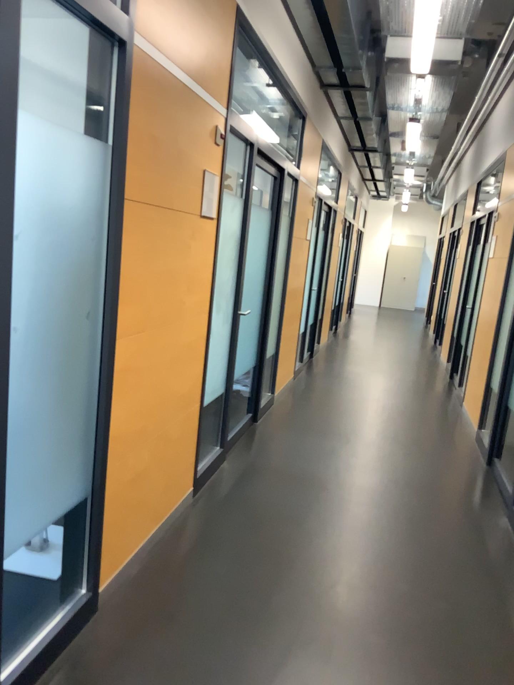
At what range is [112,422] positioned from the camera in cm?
213

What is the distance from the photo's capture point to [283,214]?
4.75 metres

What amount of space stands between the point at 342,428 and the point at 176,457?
2.17m

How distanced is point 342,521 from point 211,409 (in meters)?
0.99

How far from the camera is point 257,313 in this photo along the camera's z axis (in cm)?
431

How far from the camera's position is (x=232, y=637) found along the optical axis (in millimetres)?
2133

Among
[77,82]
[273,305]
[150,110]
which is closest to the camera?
[77,82]

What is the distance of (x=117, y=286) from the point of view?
2.01 meters

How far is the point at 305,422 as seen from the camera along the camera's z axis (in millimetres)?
4754

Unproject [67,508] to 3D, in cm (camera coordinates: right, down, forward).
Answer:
(-65, 57, 193)

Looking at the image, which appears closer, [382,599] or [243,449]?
[382,599]

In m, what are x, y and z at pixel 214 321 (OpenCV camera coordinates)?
(-0.26, -0.11, 3.32)

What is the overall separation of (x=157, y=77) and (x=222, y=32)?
82 cm

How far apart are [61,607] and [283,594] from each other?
90 centimetres

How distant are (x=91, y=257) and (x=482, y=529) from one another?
265 cm

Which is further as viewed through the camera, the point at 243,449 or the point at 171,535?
the point at 243,449

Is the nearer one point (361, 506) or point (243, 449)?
point (361, 506)

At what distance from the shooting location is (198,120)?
2539 millimetres

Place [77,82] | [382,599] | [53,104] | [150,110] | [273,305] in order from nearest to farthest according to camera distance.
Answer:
1. [53,104]
2. [77,82]
3. [150,110]
4. [382,599]
5. [273,305]

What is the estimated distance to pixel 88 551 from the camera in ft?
7.01

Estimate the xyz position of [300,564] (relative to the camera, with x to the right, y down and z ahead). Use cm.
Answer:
(20, 105, 266)

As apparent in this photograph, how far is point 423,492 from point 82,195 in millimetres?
2853

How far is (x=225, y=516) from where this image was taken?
305cm
